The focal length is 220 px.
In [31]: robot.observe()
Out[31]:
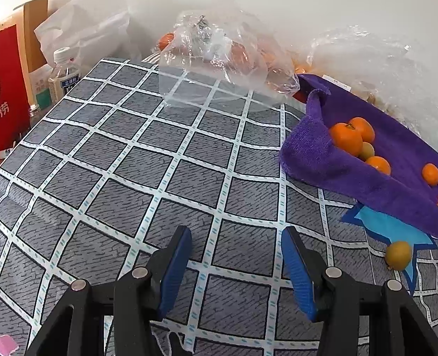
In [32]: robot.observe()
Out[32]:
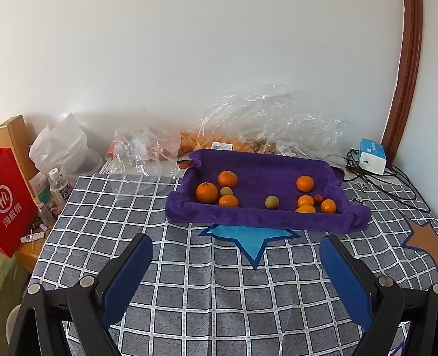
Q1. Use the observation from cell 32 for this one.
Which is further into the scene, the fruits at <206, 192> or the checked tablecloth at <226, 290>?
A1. The fruits

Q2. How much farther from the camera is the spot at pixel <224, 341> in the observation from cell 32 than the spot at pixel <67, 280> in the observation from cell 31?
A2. 0.13 meters

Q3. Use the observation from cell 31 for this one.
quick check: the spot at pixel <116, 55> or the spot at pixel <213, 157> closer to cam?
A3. The spot at pixel <213, 157>

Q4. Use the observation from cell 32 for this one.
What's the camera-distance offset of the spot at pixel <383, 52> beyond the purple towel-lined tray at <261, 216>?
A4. Approximately 0.11 meters

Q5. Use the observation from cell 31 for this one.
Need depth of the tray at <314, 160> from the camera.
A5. Approximately 0.16 meters

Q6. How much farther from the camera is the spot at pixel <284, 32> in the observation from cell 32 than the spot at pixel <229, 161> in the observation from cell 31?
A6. 0.31 meters

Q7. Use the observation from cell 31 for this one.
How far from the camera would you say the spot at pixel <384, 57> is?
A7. Approximately 0.29 meters

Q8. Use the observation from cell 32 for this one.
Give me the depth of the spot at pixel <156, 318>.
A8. Approximately 0.23 meters

